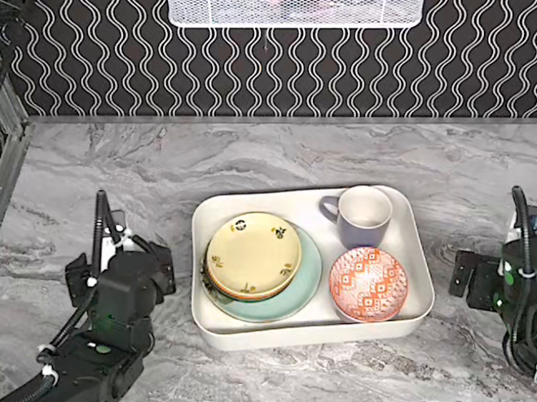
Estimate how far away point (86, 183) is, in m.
1.128
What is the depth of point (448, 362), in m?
0.916
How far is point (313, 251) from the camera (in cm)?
99.5
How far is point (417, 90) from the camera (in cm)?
122.1
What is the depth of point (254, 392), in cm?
88.8
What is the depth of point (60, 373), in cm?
59.7
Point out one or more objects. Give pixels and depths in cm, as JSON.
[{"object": "purple mug white inside", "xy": [363, 214], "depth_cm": 105.1}, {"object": "red white patterned bowl", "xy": [367, 283], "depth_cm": 94.8}]
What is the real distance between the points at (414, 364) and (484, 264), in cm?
23.1
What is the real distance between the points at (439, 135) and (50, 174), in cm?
75.4
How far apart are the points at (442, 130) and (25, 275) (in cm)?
81.9
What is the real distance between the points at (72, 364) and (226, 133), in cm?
66.2
